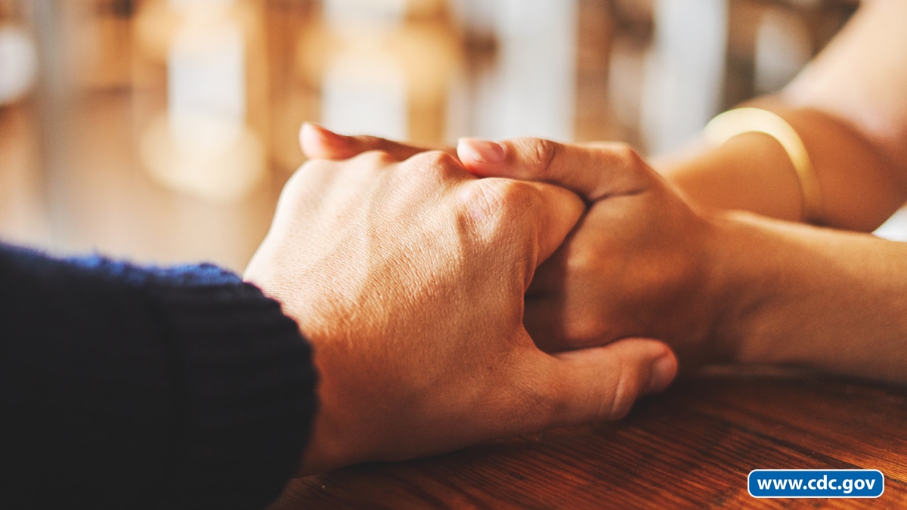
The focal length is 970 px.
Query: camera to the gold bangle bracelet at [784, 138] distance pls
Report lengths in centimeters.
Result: About 44.2cm
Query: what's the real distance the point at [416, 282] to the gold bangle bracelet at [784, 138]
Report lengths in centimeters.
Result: About 23.4cm
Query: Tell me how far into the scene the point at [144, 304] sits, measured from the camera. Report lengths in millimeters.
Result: About 238mm
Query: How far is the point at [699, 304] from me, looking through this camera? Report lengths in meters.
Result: About 0.338m
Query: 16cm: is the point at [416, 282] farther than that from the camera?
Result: Yes
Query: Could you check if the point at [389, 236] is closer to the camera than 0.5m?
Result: Yes
